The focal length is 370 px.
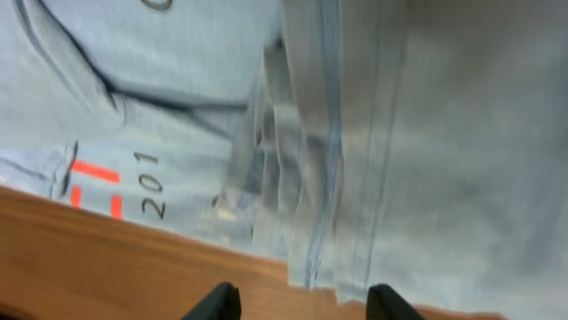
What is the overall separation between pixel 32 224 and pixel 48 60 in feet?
0.513

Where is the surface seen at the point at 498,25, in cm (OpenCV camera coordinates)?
(6.5, -4.1, 10.9)

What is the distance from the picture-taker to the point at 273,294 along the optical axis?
8.88 inches

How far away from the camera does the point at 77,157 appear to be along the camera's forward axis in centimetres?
20.2

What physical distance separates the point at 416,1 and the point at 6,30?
154mm

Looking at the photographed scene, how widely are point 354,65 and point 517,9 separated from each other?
0.165 feet

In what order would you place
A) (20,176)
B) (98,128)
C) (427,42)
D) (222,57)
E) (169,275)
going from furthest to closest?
(169,275), (20,176), (98,128), (222,57), (427,42)

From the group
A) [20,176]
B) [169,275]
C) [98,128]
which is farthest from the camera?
[169,275]

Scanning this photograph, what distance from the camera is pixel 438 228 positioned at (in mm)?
156

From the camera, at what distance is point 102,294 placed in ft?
0.929

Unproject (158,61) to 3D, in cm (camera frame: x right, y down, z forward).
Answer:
(-4.7, -3.7, 14.1)

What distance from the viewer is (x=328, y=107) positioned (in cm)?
13.0

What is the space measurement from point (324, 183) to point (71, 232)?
7.46 inches

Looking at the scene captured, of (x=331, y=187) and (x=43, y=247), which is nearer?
(x=331, y=187)

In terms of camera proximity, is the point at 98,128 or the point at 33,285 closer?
the point at 98,128

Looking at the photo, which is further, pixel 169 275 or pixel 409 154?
pixel 169 275

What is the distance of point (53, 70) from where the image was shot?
0.152 metres

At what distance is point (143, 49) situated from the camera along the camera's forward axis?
14.0cm

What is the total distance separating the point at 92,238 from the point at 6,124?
0.095 meters

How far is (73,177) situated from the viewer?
210mm

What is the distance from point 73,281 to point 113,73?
20.8 cm

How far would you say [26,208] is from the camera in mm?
248

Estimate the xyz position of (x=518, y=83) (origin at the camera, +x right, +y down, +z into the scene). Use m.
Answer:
(0.077, -0.025, 0.117)
